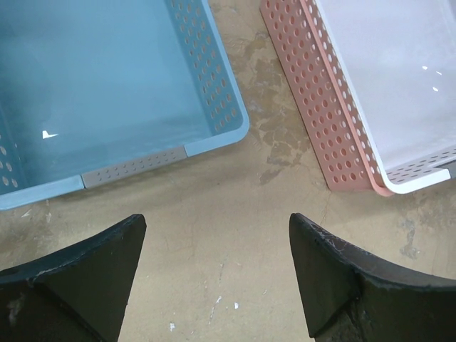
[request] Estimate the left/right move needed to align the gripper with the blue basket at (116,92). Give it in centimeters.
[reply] left: 11
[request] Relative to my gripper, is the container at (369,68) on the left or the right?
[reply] right
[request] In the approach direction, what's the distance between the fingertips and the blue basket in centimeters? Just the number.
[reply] 18
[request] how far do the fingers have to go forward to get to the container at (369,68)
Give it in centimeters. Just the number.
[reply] 27
